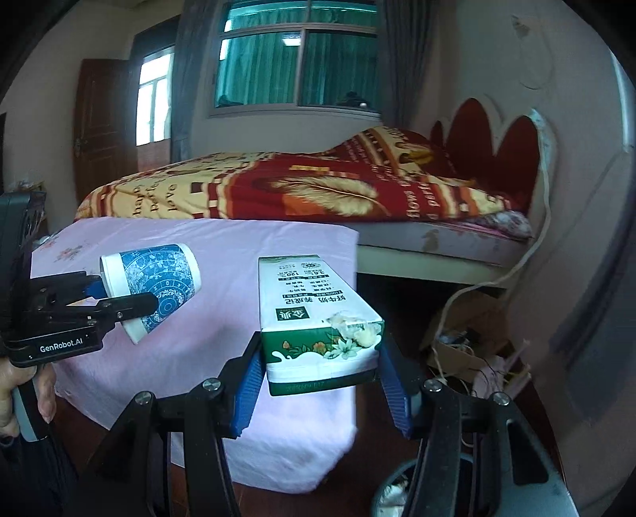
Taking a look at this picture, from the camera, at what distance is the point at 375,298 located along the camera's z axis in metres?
1.092

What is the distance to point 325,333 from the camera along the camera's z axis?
99 millimetres

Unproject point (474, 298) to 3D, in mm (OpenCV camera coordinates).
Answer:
(614, 97, 832)

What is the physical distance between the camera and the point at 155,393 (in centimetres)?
19.3

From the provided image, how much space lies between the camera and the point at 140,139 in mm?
1956

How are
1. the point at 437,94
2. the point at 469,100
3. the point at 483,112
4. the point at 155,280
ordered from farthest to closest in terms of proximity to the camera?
1. the point at 437,94
2. the point at 469,100
3. the point at 483,112
4. the point at 155,280

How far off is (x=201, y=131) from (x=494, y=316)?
8.366 feet

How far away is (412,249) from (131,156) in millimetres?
2987

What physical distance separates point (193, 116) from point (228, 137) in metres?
0.460

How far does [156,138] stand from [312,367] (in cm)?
322.4

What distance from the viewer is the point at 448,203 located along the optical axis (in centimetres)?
64.0

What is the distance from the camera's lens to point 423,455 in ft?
0.157

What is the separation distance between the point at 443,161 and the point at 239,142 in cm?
165.3

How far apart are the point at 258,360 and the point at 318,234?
1.605ft

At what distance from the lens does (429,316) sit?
984mm

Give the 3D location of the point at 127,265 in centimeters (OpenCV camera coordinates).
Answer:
(-14.8, -0.7, 14.4)

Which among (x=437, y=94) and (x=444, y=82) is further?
(x=437, y=94)

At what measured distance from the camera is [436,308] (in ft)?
3.317

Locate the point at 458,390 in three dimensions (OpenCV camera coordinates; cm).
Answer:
(46.4, 39.1, 65.8)

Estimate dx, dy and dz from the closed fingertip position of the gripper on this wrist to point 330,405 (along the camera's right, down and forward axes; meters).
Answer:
(0.009, 0.088, 0.079)

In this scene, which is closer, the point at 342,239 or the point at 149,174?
the point at 342,239

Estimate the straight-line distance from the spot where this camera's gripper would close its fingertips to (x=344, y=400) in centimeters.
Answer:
12.1

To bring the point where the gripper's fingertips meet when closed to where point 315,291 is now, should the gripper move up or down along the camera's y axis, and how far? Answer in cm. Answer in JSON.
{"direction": "up", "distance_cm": 2.8}

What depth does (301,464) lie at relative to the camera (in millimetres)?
208

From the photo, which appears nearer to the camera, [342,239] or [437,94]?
[342,239]

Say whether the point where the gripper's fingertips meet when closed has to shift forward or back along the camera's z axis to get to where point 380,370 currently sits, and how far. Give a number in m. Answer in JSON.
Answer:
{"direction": "back", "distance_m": 0.026}

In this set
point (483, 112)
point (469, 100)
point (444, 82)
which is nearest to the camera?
point (483, 112)
